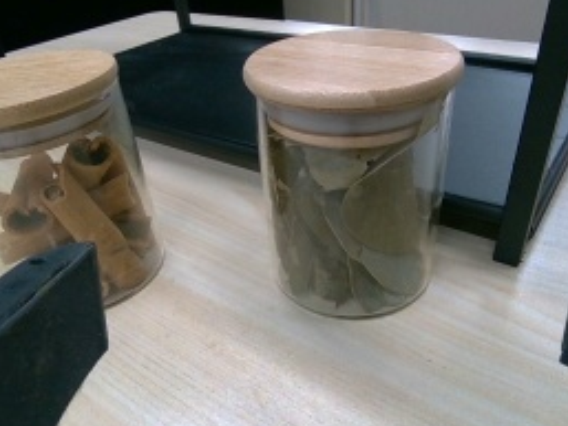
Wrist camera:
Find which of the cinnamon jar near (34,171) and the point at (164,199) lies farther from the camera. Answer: point at (164,199)
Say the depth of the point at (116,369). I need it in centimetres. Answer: 15.3
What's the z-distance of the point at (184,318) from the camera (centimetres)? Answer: 17.0
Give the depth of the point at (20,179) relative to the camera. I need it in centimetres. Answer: 13.8
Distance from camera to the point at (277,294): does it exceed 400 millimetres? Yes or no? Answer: No.
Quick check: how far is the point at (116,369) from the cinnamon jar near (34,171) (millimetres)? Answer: 66
